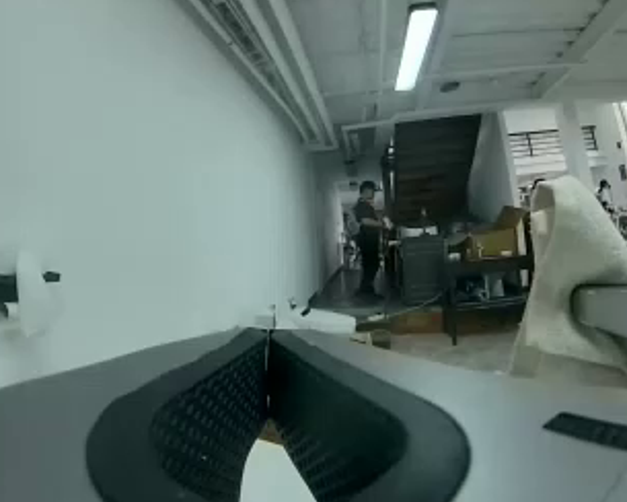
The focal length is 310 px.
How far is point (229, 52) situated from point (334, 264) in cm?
394.0

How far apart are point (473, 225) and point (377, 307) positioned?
1.876 m

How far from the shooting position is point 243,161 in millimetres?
2250

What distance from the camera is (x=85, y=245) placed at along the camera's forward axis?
2.932ft

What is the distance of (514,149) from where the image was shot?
3967 mm

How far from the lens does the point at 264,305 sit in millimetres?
2573

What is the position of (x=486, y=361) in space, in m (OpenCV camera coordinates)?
(1.560, 1.043, 2.762)

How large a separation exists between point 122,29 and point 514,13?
309.3 centimetres

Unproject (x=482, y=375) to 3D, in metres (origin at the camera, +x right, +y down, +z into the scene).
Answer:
(0.045, 0.034, 0.081)

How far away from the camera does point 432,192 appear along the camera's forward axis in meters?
4.895

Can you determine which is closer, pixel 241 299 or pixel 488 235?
pixel 241 299

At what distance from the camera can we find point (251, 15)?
1552mm

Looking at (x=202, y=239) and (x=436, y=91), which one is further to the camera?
(x=436, y=91)

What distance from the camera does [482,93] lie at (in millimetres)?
3564

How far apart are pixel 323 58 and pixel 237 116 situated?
4.213 ft

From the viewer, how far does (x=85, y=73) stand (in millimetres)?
801

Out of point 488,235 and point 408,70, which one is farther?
point 488,235
